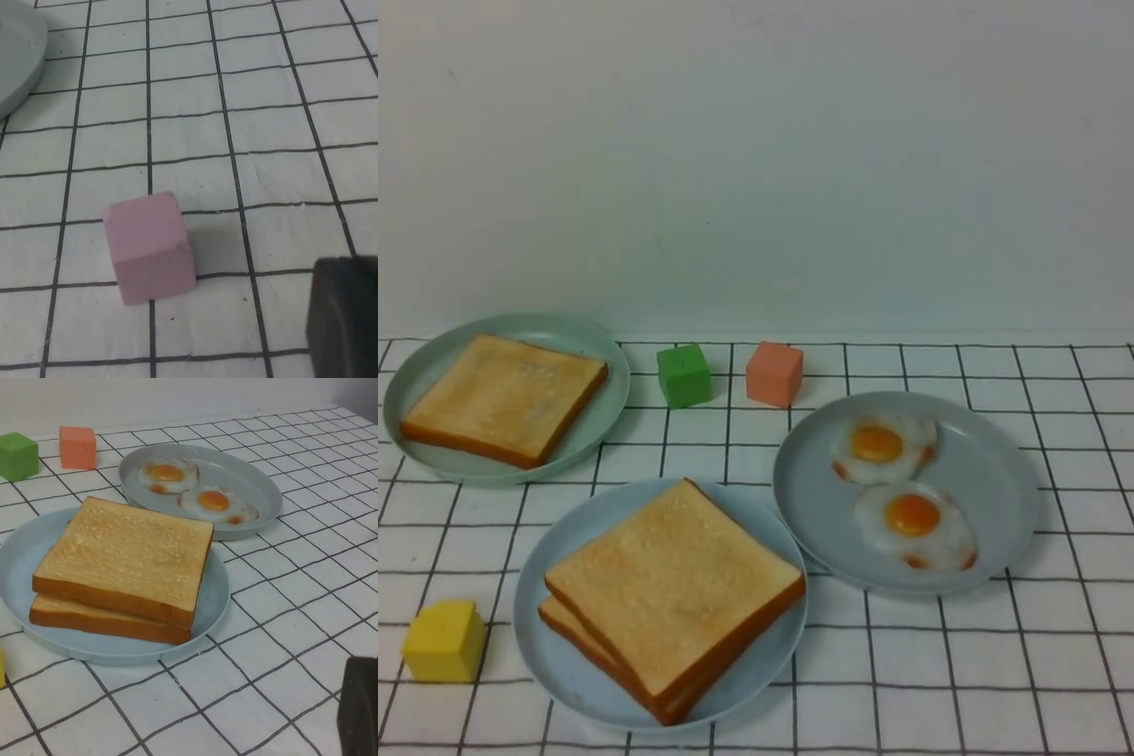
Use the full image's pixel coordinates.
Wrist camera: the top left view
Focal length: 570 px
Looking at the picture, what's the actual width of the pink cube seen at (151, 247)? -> Approximately 3.4 centimetres.
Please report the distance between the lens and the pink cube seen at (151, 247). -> Approximately 24.3 centimetres.
